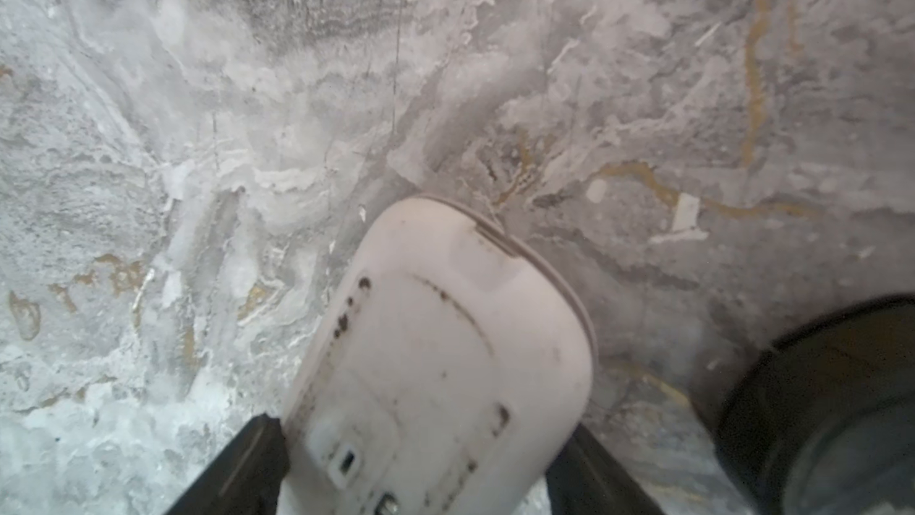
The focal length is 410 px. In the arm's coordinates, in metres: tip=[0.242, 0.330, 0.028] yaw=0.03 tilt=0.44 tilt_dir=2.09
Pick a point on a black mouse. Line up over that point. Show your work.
Black mouse: at (901, 445)
Spot straight below the gripper: (434, 394)
Offset right in the picture: about 0.080 m
Offset up in the picture: about 0.018 m, ignoring height (the point only appears below the landing spot because of the viewpoint)
Picture right, in the arm's axes = (cos(yaw), sin(yaw)) = (cos(0.03), sin(0.03)) = (1.000, 0.030)
Picture up, in the arm's axes = (-sin(yaw), cos(yaw)) = (-0.030, 1.000)
Move = offset right * picture right + offset up * picture up = 0.080 * (1.000, 0.030) + 0.018 * (-0.030, 1.000) = (0.079, 0.020) m
Goal = tip + move = (0.242, 0.330) + (0.079, 0.020) = (0.321, 0.350) m
Length of the move = sqrt(0.079^2 + 0.020^2) = 0.081 m
Lined up already (within 0.02 m)? 0.081 >= 0.02, so no
